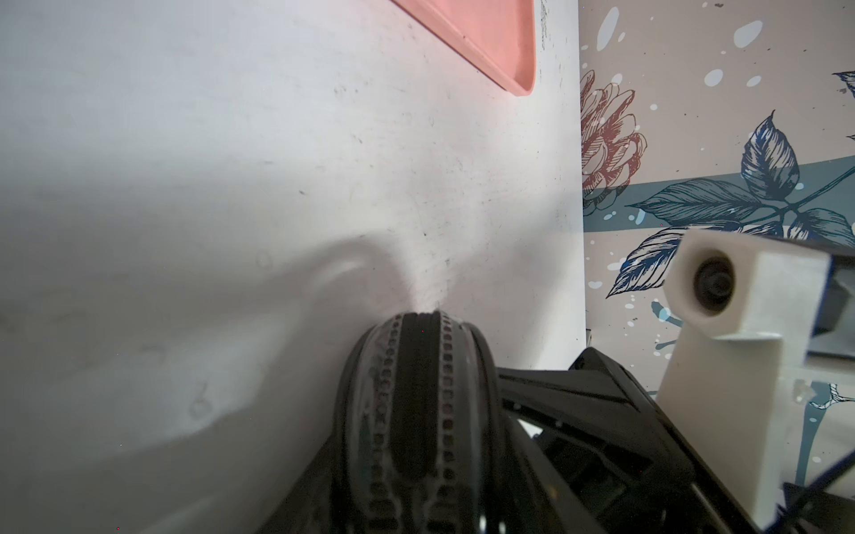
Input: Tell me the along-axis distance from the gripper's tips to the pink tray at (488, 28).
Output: 16.3 centimetres more.
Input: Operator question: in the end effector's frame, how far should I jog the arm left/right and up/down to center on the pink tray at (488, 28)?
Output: Go 3.9 centimetres right and 12.4 centimetres up.
